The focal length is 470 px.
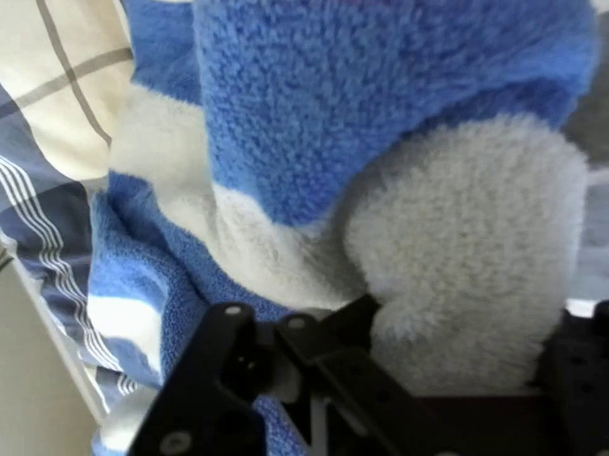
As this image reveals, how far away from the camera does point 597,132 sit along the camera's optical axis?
0.728 ft

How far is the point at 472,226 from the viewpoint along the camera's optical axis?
106mm

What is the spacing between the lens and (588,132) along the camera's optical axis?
8.81 inches

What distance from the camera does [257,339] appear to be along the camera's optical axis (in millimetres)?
122

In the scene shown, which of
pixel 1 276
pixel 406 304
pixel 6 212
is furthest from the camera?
pixel 1 276

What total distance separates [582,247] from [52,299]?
50.7 cm

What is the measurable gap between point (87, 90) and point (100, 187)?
0.266 feet

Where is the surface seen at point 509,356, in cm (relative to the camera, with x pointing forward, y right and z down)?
(10.3, 4.7, 2.9)

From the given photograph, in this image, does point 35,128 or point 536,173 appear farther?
point 35,128

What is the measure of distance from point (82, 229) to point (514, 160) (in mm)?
421

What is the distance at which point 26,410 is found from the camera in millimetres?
1658

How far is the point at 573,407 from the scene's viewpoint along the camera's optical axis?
3.16 inches

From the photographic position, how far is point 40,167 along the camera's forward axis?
16.97 inches

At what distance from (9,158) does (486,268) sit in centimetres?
46.4

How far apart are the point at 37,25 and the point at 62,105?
0.059 metres

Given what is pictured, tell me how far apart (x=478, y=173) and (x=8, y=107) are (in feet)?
1.414

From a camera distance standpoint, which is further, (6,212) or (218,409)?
(6,212)

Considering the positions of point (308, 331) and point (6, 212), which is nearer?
point (308, 331)

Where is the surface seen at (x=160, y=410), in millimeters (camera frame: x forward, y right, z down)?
(91, -27, 35)

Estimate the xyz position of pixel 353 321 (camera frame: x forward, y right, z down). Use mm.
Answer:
(123, 13, 25)

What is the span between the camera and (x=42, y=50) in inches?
14.60

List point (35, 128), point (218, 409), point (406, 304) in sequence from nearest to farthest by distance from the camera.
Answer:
point (218, 409)
point (406, 304)
point (35, 128)

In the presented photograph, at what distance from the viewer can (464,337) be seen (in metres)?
0.107
